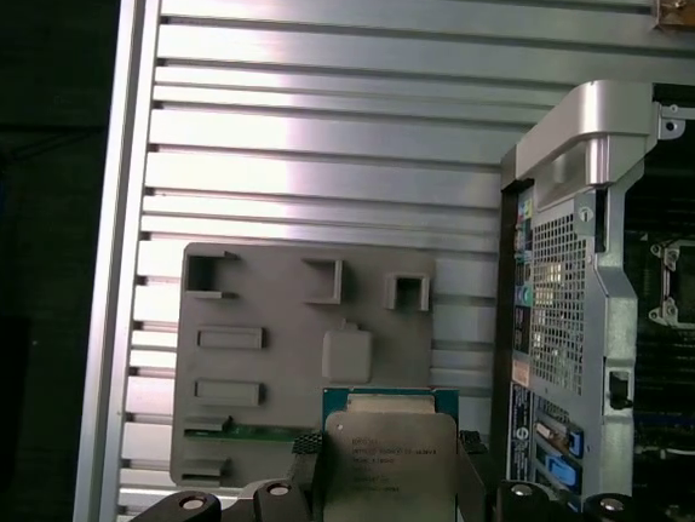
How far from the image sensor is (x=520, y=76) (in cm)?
43.3

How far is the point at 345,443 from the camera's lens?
0.15 metres

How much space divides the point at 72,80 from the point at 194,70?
1098 millimetres

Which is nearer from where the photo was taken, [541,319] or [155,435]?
[541,319]

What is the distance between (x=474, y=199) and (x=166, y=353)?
0.30 m

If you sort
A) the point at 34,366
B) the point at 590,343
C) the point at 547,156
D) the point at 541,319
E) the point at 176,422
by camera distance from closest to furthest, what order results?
1. the point at 590,343
2. the point at 547,156
3. the point at 541,319
4. the point at 176,422
5. the point at 34,366

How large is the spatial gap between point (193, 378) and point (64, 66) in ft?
4.14

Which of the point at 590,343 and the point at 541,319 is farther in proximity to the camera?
the point at 541,319

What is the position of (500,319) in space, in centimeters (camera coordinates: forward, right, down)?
(40.1, 12.9, 4.9)

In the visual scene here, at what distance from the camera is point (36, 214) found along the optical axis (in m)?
1.28

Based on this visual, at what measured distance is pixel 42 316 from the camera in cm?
126.2

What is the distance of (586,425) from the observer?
0.865ft

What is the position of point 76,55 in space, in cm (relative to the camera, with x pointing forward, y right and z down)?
(131.0, -73.1, -55.6)

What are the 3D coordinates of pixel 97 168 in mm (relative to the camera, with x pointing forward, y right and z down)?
(1286, -663, -244)

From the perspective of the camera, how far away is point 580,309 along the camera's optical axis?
280mm

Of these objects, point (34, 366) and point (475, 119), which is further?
point (34, 366)

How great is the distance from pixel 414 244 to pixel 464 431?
282 millimetres

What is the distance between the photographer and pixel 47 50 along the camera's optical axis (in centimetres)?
131.4

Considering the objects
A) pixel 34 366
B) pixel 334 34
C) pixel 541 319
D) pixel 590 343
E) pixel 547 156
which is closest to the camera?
pixel 590 343

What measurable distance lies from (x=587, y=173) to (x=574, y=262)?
0.06 meters

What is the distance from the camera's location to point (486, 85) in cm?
43.4

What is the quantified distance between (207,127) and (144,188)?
0.08 metres

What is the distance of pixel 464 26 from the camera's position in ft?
1.44
